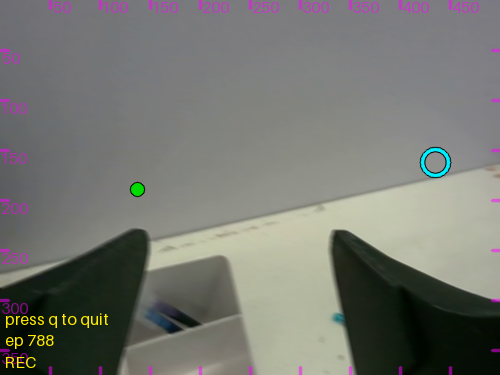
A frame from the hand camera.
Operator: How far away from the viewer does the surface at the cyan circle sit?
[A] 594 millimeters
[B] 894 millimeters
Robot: A
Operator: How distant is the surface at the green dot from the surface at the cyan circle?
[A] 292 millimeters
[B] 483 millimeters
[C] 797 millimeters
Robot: B
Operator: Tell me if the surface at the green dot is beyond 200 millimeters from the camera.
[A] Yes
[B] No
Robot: A
